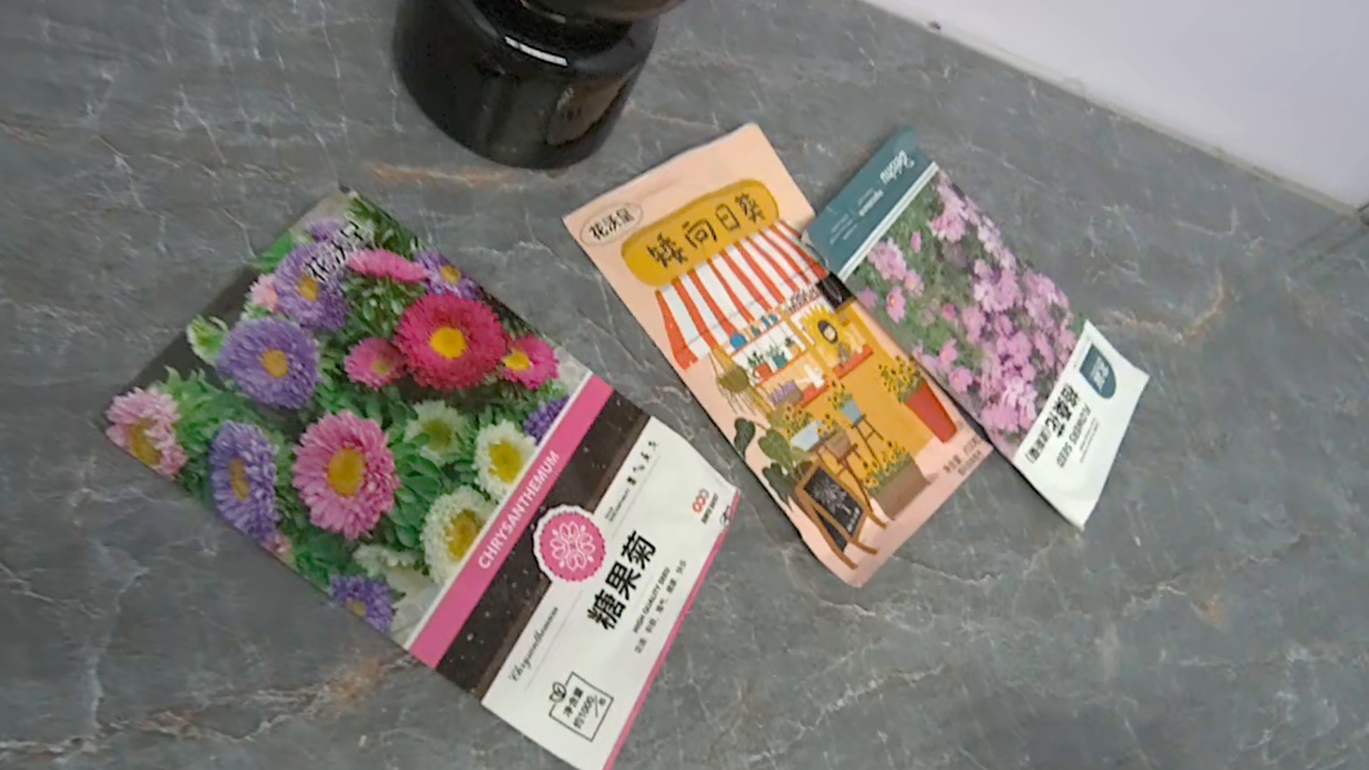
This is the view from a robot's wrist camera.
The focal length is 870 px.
In a horizontally flipped copy of this photo, which side of the mixed pink chrysanthemum packet located at (421, 470) would the beige shopfront packet located at (783, 363) be on: right or left?
A: right
B: left
B
Would an on-camera flash light the lilac-flowered packet located at (983, 324) less strongly than the mixed pink chrysanthemum packet located at (421, 470)?
A: no
B: yes
B
If the photo were flipped vertically, which side would the mixed pink chrysanthemum packet located at (421, 470) be on, left or right?
A: left
B: right
A
If you convert top-origin pixel y to y-up coordinates using y' = height - y, which has the smaller y', the mixed pink chrysanthemum packet located at (421, 470) or the lilac-flowered packet located at (983, 324)?
A: the mixed pink chrysanthemum packet
B: the lilac-flowered packet
A
The lilac-flowered packet located at (983, 324) lands on which side, right or left, if the image is flipped top-to-bottom?
A: right
B: left
A
